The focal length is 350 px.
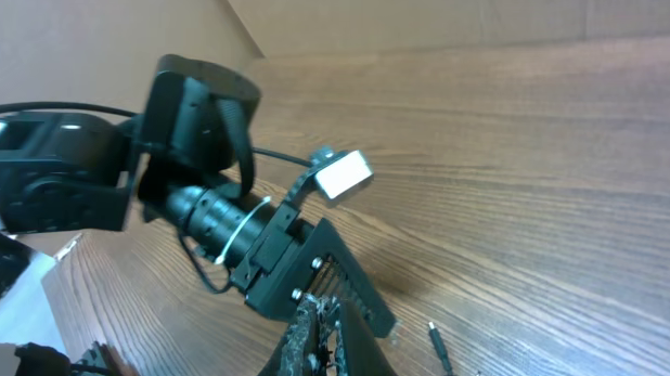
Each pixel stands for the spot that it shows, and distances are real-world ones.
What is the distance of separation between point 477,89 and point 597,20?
6.84 inches

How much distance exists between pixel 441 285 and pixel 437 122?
26.2 cm

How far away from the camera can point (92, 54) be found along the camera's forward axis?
81.9 centimetres

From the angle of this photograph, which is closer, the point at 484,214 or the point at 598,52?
the point at 484,214

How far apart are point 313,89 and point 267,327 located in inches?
20.47

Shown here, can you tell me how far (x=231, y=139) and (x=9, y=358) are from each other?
33.9cm

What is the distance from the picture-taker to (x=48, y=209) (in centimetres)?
21.3

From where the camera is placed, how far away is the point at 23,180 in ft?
0.66

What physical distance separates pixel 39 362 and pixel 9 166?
290 mm

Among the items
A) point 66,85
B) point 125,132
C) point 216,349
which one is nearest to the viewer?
point 125,132

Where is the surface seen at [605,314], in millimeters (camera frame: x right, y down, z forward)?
(230, 108, 296)

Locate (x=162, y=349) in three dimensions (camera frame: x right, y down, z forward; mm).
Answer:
(-250, 233, 507)

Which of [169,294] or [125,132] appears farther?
[169,294]

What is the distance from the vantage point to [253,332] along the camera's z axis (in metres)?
0.45

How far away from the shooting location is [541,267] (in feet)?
1.13

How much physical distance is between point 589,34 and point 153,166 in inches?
23.12

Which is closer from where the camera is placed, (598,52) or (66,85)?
(598,52)

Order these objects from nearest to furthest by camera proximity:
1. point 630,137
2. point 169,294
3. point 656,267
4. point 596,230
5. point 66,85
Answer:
point 656,267, point 596,230, point 630,137, point 169,294, point 66,85

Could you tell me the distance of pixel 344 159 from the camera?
26.5cm

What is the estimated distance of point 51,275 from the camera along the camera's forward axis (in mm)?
807

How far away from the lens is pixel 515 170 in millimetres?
424

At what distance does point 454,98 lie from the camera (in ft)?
1.82

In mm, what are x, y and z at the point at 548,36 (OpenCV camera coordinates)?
(325, -232, 531)
